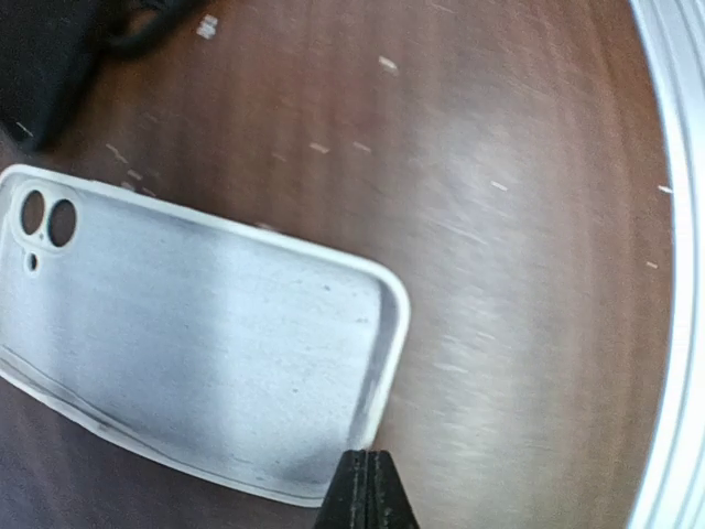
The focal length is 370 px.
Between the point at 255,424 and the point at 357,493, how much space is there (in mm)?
45

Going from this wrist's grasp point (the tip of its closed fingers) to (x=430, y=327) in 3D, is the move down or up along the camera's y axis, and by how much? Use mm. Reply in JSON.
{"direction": "up", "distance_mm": 37}

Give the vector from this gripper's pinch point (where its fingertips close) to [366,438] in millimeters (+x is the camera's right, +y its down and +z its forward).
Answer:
(0, -3, 13)

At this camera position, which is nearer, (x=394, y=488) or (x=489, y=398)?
(x=394, y=488)

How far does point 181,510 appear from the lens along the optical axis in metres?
0.103

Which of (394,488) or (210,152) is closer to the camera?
(394,488)

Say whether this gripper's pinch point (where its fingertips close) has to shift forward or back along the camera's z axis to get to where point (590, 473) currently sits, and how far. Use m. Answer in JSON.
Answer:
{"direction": "forward", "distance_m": 0.021}

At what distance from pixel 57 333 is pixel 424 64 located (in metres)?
0.155

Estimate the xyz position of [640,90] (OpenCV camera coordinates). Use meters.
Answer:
(0.118, -0.078, 0.114)

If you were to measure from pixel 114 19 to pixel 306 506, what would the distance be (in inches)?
6.90

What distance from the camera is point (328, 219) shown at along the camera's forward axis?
10.6 cm

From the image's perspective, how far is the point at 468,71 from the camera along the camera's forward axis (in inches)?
4.25

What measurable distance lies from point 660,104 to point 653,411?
13.3cm

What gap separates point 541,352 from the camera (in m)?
0.111

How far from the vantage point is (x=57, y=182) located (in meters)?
0.097

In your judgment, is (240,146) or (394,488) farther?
(240,146)

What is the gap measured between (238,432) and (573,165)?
0.464 feet

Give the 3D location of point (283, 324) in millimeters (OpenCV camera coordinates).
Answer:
(-22, 14, 104)

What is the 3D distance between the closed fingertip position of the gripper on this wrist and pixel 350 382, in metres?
0.025

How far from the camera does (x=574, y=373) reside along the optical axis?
0.112 m

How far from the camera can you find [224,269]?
0.335 feet

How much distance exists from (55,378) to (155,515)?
0.062 m

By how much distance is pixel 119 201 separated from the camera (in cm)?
9.9

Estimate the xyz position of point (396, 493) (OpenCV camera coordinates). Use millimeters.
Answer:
(7, 46, 70)

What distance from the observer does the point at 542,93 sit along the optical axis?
110 millimetres
